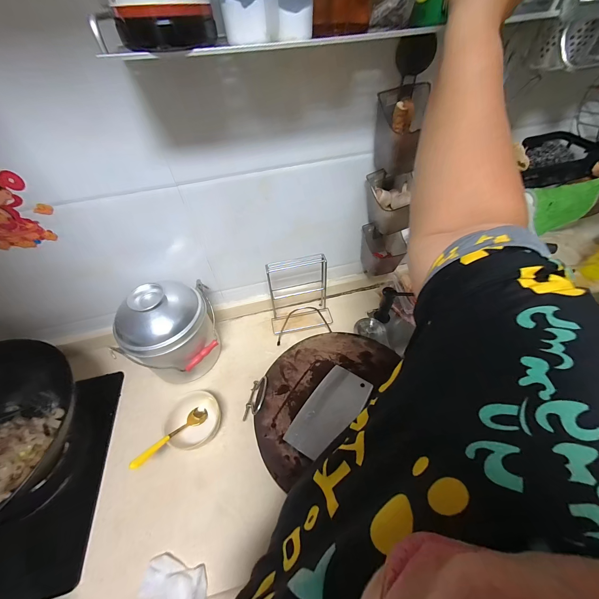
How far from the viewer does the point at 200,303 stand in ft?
2.01

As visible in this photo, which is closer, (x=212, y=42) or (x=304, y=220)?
(x=212, y=42)

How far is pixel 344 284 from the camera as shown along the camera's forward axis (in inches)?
32.89

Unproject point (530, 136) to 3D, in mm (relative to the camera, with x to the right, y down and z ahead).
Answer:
(544, -384, 629)

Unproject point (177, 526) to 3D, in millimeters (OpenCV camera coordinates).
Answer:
(-232, 431, 505)

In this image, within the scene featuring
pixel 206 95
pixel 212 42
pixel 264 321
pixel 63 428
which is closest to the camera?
pixel 212 42

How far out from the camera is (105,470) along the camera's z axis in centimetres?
57.0

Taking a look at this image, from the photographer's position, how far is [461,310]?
0.21 meters

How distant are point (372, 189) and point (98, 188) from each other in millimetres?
560

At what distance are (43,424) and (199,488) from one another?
36.2 centimetres

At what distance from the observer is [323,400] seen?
22.75 inches

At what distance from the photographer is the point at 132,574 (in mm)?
467

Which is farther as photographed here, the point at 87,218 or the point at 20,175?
the point at 87,218

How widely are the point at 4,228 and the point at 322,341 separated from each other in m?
0.69

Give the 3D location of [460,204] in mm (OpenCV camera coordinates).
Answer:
(160, -94, 264)

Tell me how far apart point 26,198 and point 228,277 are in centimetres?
40.8

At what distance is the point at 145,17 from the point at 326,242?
1.764 feet

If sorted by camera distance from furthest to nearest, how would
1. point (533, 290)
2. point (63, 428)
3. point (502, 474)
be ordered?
point (63, 428), point (533, 290), point (502, 474)

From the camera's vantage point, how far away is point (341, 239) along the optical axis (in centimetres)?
74.5

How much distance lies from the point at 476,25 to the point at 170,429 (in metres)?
0.75

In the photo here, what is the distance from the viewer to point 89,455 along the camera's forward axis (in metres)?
0.58

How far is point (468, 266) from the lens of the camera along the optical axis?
0.22 metres

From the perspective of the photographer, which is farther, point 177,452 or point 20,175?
point 177,452
